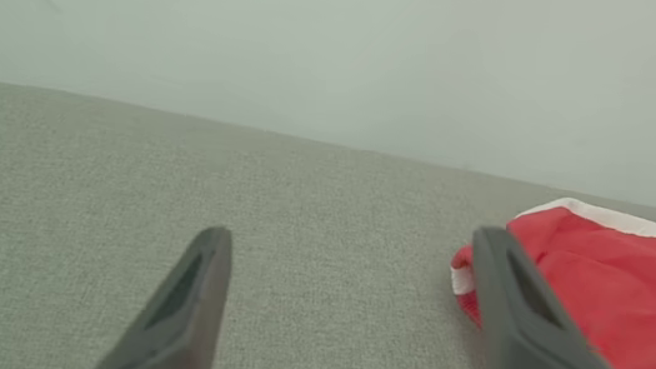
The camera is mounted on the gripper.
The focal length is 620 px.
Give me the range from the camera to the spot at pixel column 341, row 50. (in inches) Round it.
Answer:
24 inches
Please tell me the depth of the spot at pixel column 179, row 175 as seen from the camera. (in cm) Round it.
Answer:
38 centimetres
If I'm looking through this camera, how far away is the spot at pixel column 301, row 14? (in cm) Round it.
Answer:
59 centimetres
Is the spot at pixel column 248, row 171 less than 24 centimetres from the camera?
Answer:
no
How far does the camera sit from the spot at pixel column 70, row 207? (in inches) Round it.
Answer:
13 inches
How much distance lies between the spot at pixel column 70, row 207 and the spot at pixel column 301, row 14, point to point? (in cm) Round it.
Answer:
33 centimetres
